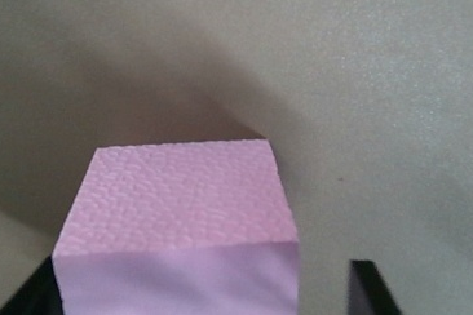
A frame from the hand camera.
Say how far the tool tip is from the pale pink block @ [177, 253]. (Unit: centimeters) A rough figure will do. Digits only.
6
